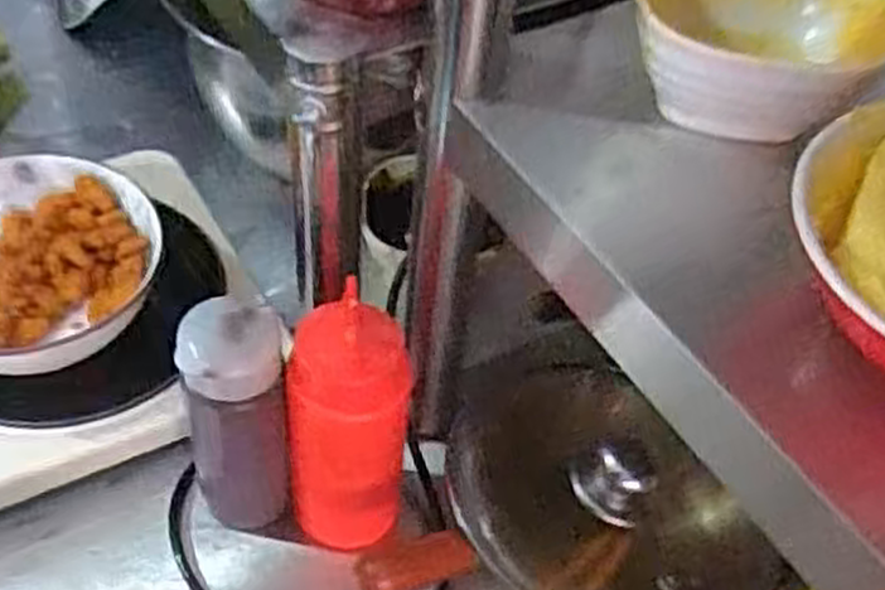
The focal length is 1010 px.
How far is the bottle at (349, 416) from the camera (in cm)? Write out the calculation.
Endpoints: (351, 277), (351, 554)
Actual span ≈ 15.0 cm
Span in pixels = 554 − 277 = 277 px
Distance = focal length × actual span / span in pixels = 1010 × 15.0 / 277 = 54.7 cm
